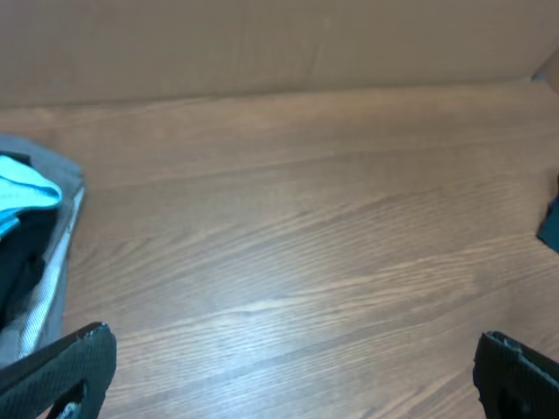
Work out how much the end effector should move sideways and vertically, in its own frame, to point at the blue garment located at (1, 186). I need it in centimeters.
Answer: The gripper should go 29.1 cm to the left and 6.9 cm down.
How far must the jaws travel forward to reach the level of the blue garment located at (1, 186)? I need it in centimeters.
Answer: Looks like 26.9 cm.
